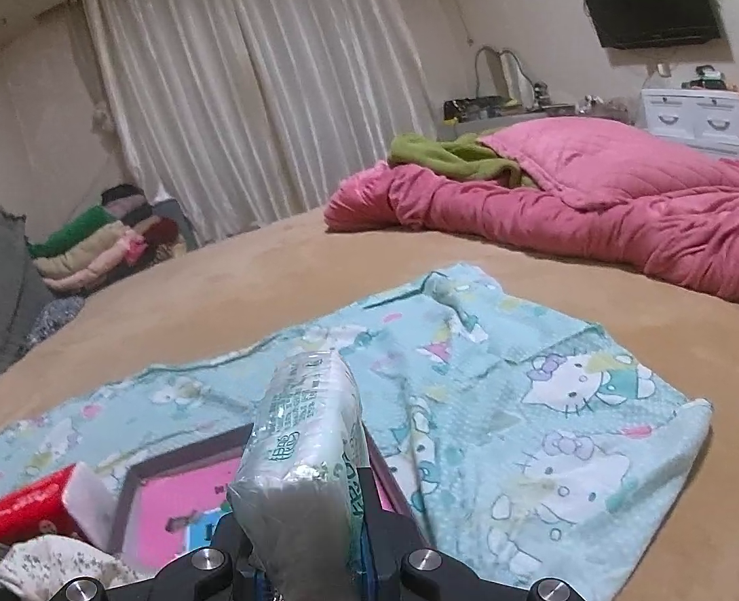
Quick check: how far is the tray at (153, 469) from the plastic-wrapped tissue pack at (305, 469)?
About 13.7 in.

Quick check: how far is pixel (100, 392) from pixel (271, 532)?
About 26.4 in.

Quick check: how far is pixel (457, 210) from pixel (594, 386)?
About 23.3 in.

